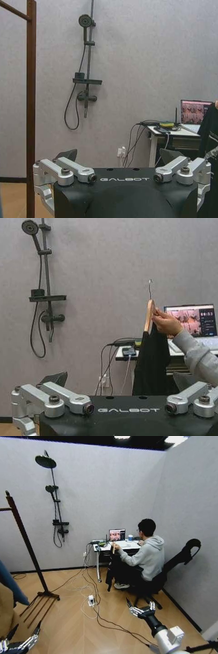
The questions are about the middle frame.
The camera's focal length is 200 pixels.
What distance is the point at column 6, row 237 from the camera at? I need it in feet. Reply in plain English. In camera coordinates, the point at column 6, row 237 has a depth of 5.4 feet.
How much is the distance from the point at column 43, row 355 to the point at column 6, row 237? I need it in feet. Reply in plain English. A straight line from the point at column 43, row 355 to the point at column 6, row 237 would be 3.4 feet long.
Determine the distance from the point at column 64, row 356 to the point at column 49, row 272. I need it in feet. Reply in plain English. Taking depth into account, the point at column 64, row 356 and the point at column 49, row 272 are 2.4 feet apart.
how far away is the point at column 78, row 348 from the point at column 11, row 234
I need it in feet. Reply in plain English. In the real scene, the point at column 11, row 234 and the point at column 78, row 348 are separated by 3.6 feet, point to point.
